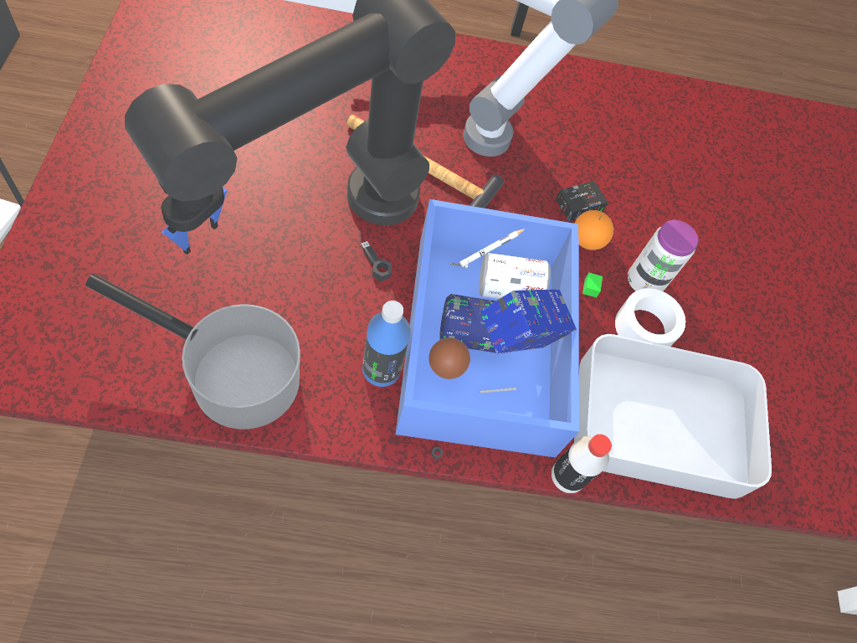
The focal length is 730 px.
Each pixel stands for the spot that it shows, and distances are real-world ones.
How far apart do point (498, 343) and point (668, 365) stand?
35.9 centimetres

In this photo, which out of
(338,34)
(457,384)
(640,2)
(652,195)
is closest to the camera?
(338,34)

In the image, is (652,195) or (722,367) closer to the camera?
(722,367)

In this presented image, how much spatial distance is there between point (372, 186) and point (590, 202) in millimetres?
424

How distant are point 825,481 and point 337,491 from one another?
3.308ft

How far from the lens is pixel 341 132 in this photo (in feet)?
4.70

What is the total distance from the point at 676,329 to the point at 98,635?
1.29 meters

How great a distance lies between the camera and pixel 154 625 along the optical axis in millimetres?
1510

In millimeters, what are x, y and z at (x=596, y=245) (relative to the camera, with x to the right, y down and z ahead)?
(309, -140, 1339)

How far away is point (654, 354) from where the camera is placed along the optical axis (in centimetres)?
124.2

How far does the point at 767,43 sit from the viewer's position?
2724mm

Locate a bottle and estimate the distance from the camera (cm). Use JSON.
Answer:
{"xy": [582, 463], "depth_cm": 104.7}

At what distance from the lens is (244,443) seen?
1.11 metres

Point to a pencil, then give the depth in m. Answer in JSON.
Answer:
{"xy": [490, 248], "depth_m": 1.219}

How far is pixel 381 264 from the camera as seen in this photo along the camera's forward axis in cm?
128.6

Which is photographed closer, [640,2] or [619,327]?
[619,327]

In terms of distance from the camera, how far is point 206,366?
3.791 feet

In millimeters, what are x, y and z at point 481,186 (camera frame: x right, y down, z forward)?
(104, -264, 1417)

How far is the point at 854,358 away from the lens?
1.34 m
